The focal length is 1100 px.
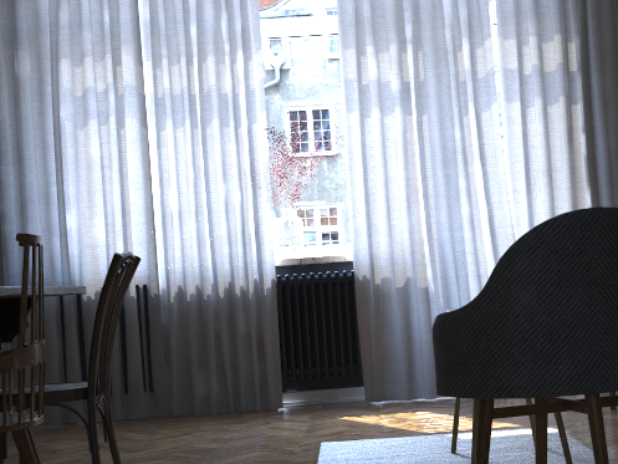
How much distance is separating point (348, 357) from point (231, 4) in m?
2.06

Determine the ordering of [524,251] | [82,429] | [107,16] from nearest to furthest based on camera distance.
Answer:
1. [524,251]
2. [82,429]
3. [107,16]

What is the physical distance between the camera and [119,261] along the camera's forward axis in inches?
135

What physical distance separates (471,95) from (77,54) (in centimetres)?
219

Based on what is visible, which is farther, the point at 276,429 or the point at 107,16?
the point at 107,16

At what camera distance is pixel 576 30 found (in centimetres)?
615

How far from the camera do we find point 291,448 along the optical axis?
458 centimetres

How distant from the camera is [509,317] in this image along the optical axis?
2683mm

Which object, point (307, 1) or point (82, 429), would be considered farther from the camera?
point (307, 1)

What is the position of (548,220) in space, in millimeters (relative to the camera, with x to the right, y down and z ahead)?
(579, -27, 2632)

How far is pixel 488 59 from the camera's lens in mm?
6150

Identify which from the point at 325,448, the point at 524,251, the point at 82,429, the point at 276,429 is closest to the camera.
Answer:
the point at 524,251

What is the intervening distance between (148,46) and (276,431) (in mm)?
2339

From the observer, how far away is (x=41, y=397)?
296 cm

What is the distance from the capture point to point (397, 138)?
615 centimetres

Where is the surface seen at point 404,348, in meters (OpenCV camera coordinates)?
(0.53, 0.64, 6.04)

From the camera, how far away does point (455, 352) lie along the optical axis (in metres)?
2.79

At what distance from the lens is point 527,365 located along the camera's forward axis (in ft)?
8.75

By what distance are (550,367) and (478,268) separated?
134 inches

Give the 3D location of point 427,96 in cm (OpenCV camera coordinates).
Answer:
(66, -75, 613)

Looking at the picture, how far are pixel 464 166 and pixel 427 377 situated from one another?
3.90ft

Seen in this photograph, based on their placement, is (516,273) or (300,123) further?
(300,123)

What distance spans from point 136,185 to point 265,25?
1.24 meters
